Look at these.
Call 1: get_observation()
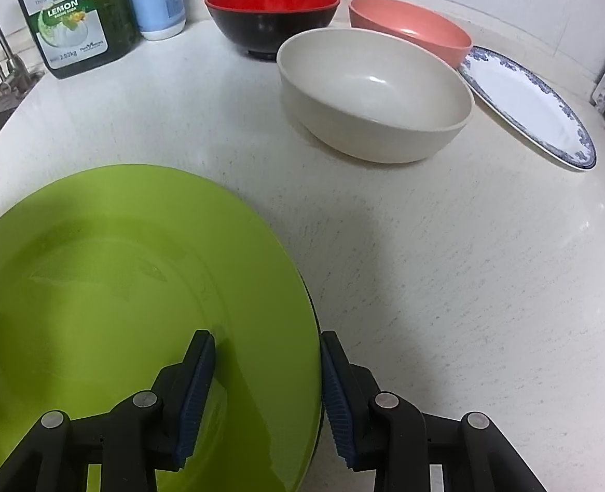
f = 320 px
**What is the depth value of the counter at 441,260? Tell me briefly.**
About 16.6 cm.

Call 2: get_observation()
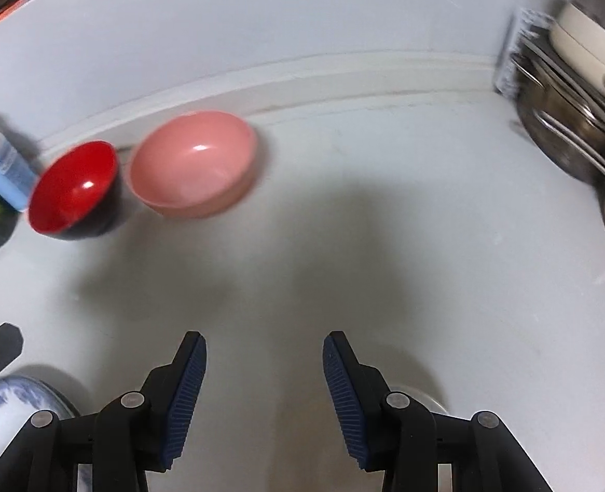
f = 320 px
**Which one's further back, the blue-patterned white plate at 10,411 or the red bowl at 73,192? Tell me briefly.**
That's the red bowl.

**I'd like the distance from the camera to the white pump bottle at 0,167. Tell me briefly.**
Looks like 23.9 cm.

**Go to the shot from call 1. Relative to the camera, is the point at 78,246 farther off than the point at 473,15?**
no

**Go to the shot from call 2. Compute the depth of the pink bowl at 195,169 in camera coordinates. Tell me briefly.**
Somewhere near 30.7 cm.

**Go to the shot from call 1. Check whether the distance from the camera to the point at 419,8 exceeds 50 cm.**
no

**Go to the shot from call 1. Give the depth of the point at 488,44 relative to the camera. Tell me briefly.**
32.9 cm from the camera.

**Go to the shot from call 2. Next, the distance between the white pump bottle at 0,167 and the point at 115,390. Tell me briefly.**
I get 29.4 cm.

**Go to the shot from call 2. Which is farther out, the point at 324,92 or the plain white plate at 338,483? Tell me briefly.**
The point at 324,92, it's more distant.

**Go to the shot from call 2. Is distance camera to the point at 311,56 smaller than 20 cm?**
no

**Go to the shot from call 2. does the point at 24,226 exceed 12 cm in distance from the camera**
yes

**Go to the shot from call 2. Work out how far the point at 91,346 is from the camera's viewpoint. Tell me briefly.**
I'd say 23.2 cm.

